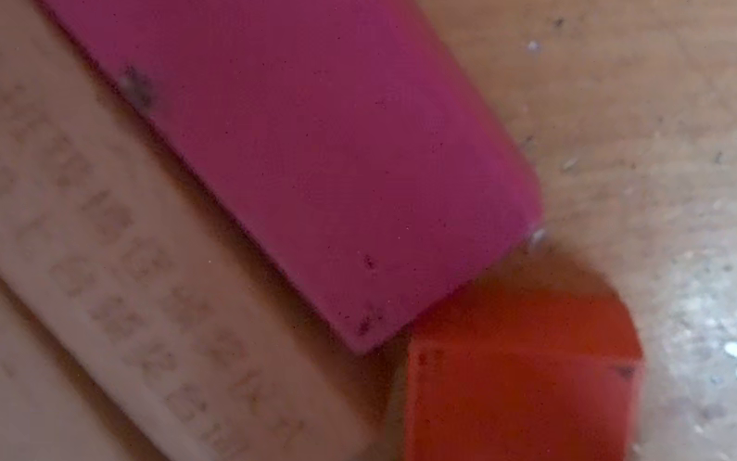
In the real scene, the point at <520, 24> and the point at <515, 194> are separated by 2.2 centimetres, point to point.
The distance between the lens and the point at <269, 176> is 7.4 centimetres.
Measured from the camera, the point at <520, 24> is 7.5 centimetres away.
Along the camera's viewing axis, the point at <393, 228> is 7.3 centimetres out.
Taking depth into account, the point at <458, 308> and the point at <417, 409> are 1.3 centimetres apart.
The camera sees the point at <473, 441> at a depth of 8.1 centimetres.
